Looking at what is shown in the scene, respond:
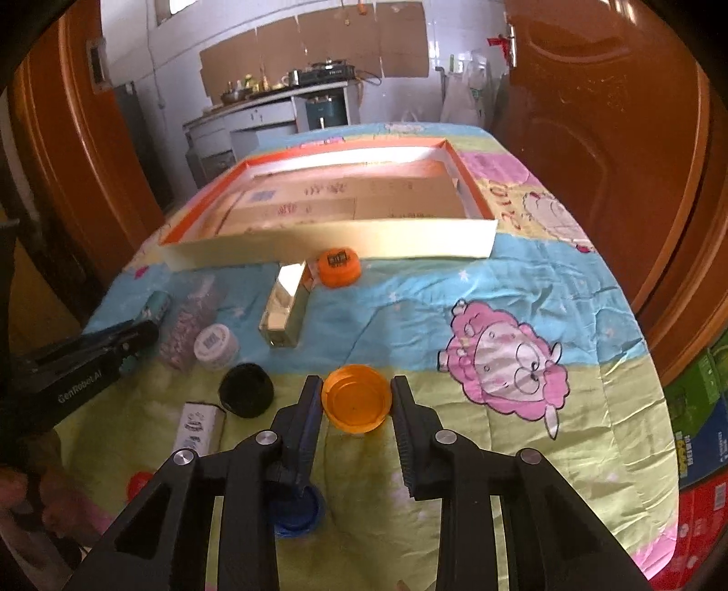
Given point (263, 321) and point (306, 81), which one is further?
point (306, 81)

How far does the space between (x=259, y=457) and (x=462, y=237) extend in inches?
7.13

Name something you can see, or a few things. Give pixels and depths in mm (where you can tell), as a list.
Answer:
- orange cap (356, 402): 113 mm
- orange round gadget (339, 267): 191 mm
- blue cap (296, 513): 97 mm
- small white box (197, 428): 123 mm
- red cap (138, 484)

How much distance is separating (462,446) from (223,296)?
198 mm

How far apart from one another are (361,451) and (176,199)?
3179 mm

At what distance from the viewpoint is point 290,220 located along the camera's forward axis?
0.259 metres

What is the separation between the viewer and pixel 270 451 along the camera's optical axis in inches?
2.68

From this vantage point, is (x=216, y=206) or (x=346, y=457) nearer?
(x=346, y=457)

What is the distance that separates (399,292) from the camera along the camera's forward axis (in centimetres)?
18.1

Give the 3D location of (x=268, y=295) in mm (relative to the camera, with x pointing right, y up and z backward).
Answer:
(-66, 12, -197)

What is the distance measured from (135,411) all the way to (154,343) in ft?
0.183

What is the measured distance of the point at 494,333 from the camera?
153 millimetres

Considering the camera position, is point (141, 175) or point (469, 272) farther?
point (141, 175)

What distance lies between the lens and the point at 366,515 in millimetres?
98

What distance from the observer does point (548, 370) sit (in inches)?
5.17

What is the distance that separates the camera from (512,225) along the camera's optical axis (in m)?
0.225

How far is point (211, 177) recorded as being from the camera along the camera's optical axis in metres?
1.794

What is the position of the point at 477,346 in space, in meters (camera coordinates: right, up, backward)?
(0.067, -0.020, -0.149)
